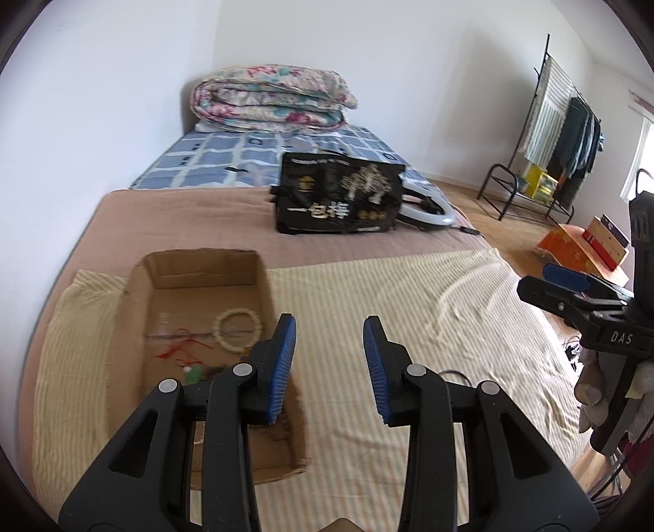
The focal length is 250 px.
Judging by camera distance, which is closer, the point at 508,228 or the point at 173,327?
the point at 173,327

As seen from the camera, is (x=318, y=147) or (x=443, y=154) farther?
(x=443, y=154)

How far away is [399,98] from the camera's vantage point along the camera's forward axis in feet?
4.684

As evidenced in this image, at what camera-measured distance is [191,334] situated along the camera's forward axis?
258mm

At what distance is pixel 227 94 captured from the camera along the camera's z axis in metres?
0.832

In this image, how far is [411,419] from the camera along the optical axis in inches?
2.42

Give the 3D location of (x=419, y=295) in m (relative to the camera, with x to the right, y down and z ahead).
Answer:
(0.148, 0.061, 0.386)

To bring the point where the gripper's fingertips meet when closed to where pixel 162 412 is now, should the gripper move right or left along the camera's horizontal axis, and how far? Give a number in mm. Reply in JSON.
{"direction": "left", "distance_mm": 48}

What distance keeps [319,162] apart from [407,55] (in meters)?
1.534

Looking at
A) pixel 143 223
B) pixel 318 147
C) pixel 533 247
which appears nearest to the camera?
pixel 143 223

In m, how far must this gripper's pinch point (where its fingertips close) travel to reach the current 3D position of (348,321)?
0.206

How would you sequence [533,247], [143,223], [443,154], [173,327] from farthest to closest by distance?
[443,154], [533,247], [143,223], [173,327]

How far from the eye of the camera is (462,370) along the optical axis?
290mm

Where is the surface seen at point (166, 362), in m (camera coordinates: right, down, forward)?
(-0.182, 0.117, 0.223)

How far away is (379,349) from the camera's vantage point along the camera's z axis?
0.090 m

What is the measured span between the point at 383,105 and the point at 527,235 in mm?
1502

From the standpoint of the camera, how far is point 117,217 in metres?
0.378

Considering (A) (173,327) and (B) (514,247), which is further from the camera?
(B) (514,247)

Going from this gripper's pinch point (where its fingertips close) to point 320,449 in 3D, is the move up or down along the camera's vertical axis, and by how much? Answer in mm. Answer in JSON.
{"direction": "down", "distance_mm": 156}

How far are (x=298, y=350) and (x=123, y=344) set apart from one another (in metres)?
0.202

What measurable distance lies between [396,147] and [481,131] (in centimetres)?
82.9

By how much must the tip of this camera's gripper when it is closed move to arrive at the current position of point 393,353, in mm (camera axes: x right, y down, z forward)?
(24, 0, -44)

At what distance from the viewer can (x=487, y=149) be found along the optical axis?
175.7cm

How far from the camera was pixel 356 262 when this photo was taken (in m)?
0.416

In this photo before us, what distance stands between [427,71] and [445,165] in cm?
80.4

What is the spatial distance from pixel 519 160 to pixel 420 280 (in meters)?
2.134

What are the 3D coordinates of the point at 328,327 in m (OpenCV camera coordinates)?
(0.001, 0.089, 0.315)
